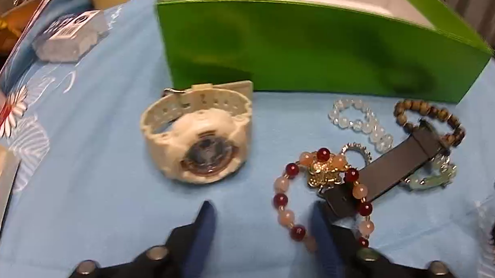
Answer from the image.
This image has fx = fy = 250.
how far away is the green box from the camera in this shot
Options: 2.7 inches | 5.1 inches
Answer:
5.1 inches
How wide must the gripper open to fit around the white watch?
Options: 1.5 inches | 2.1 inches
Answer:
2.1 inches
